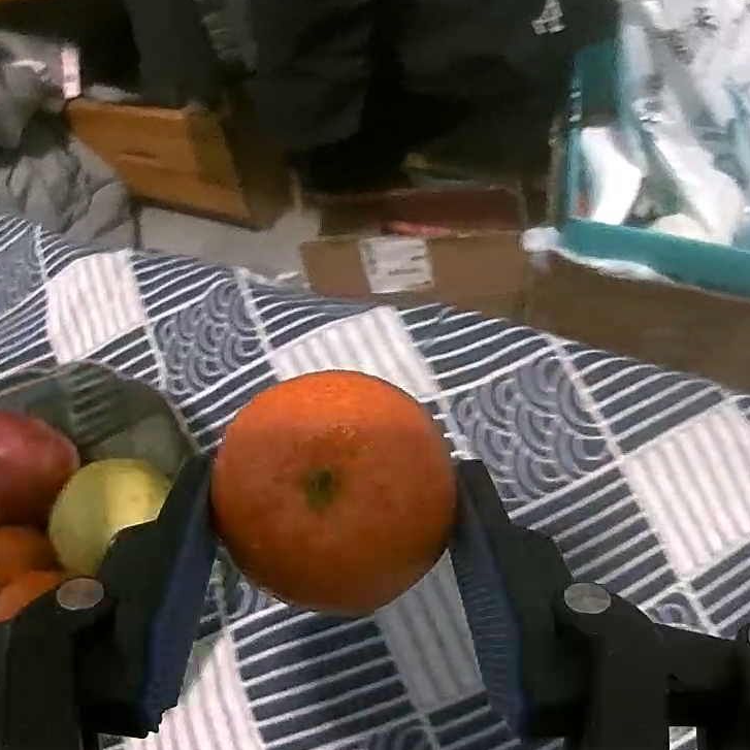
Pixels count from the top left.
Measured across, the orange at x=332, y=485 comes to 41 mm.
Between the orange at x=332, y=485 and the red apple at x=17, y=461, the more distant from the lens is the red apple.
